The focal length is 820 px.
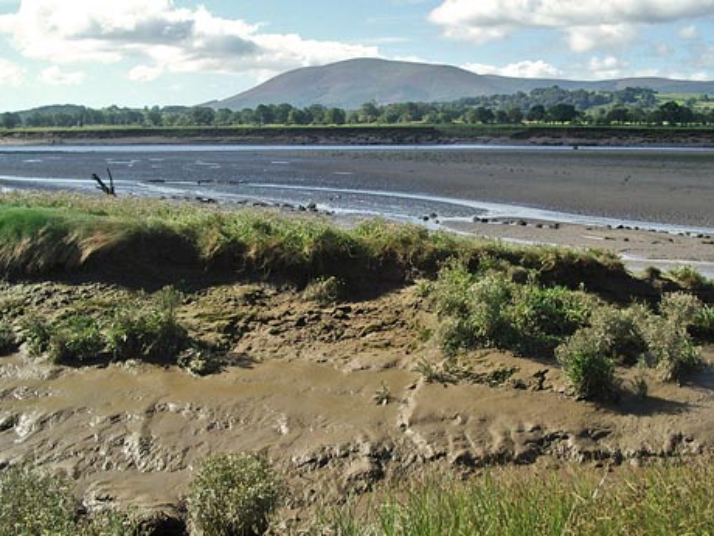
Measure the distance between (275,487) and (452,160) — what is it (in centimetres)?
5291

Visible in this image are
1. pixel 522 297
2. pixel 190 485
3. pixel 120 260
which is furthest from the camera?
pixel 120 260

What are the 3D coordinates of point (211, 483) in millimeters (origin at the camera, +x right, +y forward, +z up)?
(-1362, 7711, -2026)

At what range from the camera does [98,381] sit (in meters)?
11.5

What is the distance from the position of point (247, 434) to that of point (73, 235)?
23.0ft

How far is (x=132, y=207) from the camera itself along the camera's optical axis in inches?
690

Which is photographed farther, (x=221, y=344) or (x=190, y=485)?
(x=221, y=344)

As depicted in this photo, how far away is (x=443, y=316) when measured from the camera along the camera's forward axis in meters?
11.9

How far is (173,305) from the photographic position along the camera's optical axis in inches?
502

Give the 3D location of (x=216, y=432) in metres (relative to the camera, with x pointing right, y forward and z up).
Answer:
(-1.71, 10.01, -2.01)

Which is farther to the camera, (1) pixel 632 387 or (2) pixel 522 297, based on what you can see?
(2) pixel 522 297

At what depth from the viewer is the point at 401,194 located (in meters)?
37.1

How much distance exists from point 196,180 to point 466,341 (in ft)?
123

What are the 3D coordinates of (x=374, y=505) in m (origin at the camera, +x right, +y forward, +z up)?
(0.17, 7.81, -2.27)

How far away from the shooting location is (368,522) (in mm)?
6812

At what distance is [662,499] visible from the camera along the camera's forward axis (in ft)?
19.4

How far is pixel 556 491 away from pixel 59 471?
592 centimetres

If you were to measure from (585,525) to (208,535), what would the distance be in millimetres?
3612

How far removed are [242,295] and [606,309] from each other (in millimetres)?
5804

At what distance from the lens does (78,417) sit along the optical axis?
35.0 feet

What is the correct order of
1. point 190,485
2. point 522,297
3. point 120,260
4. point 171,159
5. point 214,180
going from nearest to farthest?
point 190,485, point 522,297, point 120,260, point 214,180, point 171,159

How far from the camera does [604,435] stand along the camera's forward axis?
9.17 m

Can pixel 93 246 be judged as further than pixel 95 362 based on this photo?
Yes
